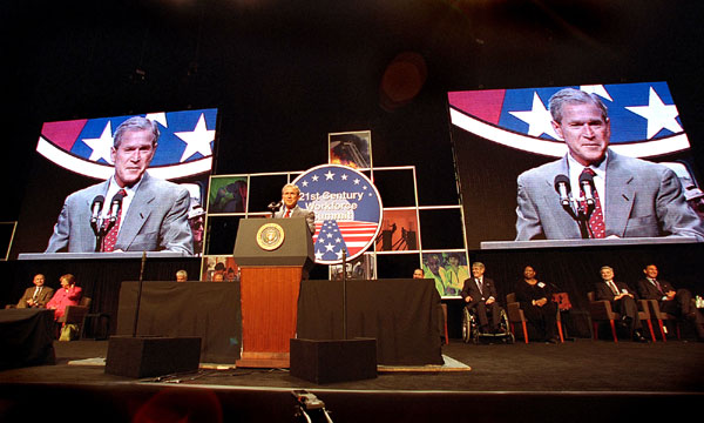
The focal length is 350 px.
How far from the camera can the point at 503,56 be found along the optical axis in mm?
6582

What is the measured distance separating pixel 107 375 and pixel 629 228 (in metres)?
6.45

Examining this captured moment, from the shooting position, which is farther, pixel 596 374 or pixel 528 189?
pixel 528 189

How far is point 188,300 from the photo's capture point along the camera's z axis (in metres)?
2.80

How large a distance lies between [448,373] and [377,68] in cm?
589

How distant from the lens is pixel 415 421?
134 centimetres

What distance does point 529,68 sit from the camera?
257 inches

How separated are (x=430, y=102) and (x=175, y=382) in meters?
6.17

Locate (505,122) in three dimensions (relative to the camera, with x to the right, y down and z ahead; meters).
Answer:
(2.62, -1.52, 5.96)

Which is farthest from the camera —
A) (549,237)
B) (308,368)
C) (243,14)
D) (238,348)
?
(243,14)

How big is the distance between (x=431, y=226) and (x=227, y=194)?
364 cm

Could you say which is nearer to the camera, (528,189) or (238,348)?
(238,348)

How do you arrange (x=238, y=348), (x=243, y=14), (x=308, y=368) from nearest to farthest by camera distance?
(x=308, y=368) < (x=238, y=348) < (x=243, y=14)

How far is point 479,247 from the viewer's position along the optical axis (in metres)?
5.45

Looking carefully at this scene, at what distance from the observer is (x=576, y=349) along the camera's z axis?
3988 mm

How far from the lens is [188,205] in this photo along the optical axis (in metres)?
5.98

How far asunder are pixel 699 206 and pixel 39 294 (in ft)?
35.9

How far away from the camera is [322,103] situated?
6.81 meters

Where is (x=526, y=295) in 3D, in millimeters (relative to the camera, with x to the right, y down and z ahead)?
(2748, 1323, 5484)

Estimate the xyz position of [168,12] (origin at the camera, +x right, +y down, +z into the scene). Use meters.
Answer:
(-3.29, -3.57, 6.23)

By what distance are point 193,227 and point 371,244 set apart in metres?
3.02

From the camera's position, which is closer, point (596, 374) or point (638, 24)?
point (596, 374)

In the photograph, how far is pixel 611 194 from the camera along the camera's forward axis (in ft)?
17.5
